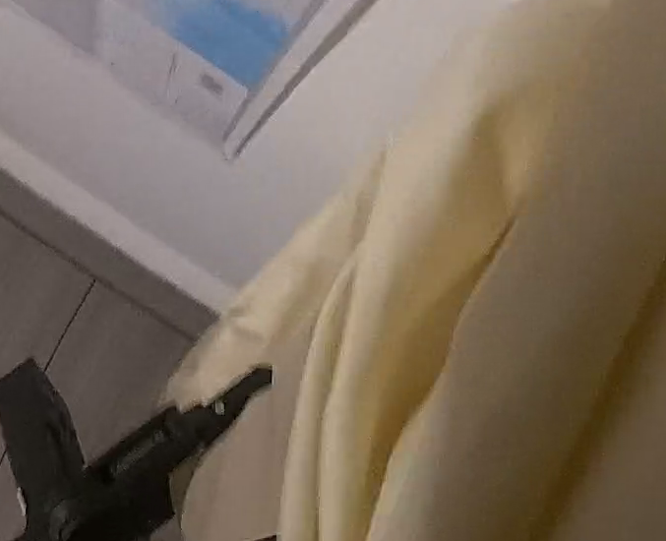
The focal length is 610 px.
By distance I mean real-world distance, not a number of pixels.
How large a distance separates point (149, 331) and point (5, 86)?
56.1cm

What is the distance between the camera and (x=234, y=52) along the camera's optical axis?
35.9cm

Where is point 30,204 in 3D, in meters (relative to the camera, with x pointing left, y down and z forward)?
(0.578, -0.140, 1.055)

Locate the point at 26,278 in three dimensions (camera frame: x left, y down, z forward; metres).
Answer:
(0.594, -0.001, 1.071)

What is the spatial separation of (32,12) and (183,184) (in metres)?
0.274

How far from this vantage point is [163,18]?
359 millimetres

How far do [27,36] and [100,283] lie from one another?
2.189 feet

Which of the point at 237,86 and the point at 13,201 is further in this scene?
the point at 13,201

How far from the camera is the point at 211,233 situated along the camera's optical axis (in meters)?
0.800

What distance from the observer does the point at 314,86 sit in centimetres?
34.7

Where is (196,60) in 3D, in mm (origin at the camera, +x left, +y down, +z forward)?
(95, -143, 391)

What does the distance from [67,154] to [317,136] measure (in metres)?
0.607

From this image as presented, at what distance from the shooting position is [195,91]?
443 millimetres

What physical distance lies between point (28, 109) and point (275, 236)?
423mm

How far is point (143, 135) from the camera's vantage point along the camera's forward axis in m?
0.599

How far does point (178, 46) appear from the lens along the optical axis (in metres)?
0.387

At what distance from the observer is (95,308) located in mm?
1100

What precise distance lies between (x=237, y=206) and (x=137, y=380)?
23.95 inches

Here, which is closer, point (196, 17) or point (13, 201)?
point (196, 17)

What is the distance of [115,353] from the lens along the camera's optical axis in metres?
1.102
